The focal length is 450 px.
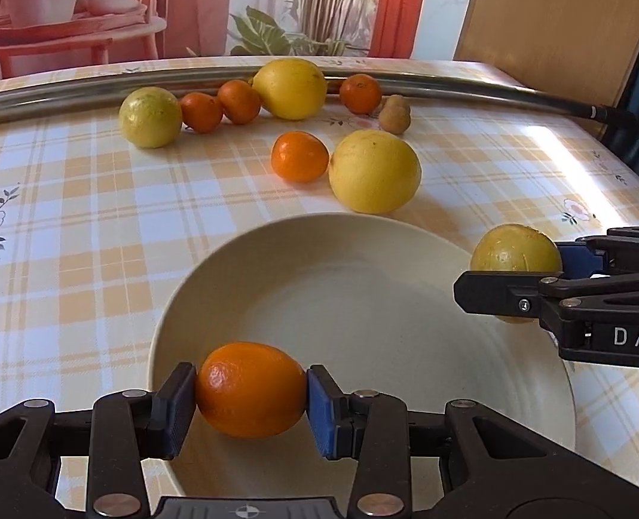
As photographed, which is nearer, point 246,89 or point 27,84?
point 246,89

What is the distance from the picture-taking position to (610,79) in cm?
61.9

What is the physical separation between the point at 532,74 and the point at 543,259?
668 mm

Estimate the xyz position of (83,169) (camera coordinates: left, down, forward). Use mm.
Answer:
(164, -65, 280)

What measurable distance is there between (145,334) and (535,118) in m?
0.54

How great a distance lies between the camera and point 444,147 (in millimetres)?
400

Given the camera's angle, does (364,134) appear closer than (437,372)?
No

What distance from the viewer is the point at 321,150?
0.30 meters

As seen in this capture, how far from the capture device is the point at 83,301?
205 mm

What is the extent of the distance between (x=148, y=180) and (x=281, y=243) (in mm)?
118

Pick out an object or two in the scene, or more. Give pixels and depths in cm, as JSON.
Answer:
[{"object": "plate", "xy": [376, 294], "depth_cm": 24.3}, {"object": "mandarin", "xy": [250, 388], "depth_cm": 13.4}]

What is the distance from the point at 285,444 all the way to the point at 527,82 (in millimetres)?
771

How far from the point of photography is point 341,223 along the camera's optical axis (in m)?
0.25

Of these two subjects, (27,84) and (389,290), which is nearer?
(389,290)

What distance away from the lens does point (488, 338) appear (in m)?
0.23

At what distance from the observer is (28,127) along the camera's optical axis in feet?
1.01

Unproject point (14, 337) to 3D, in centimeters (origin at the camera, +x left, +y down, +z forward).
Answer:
(14.7, 3.9, 18.0)

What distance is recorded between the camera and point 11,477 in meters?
0.05
